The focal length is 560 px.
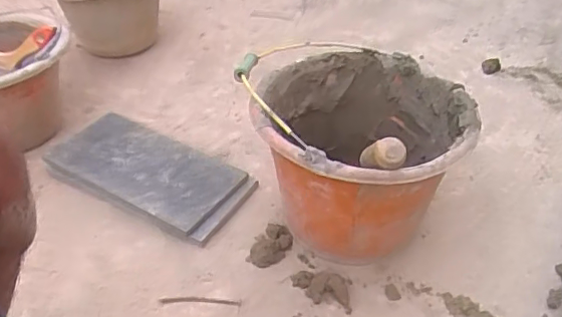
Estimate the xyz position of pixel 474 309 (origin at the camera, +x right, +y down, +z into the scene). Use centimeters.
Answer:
(24.0, 18.8, 69.8)

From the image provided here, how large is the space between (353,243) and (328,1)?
891 mm

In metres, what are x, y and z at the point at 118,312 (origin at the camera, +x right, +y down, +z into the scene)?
(-0.204, 0.194, 0.706)

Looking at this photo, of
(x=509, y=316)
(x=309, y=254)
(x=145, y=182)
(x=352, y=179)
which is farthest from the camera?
(x=145, y=182)

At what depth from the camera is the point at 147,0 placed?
1.158 meters

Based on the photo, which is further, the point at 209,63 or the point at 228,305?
the point at 209,63

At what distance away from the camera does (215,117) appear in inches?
40.88

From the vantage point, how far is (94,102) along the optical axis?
3.594ft

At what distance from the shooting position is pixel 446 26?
4.290ft

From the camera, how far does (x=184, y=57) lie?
1.242 m

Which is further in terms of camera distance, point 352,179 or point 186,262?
point 186,262

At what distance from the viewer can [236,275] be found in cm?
74.5

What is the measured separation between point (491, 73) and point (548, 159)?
274mm

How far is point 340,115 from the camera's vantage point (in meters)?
0.854

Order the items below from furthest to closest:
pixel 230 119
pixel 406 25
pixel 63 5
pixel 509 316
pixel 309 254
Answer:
pixel 406 25 > pixel 63 5 > pixel 230 119 > pixel 309 254 > pixel 509 316

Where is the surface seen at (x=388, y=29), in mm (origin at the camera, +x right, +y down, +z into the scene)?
(250, -298, 1298)

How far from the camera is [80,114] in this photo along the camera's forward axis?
1.064 m

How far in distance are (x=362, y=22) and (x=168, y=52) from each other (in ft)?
1.518

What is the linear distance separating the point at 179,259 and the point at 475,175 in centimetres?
48.2

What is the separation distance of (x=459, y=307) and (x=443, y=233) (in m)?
0.129

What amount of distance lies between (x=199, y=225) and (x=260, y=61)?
247 mm

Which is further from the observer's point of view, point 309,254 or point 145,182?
point 145,182

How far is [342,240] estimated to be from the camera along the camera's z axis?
0.730 meters
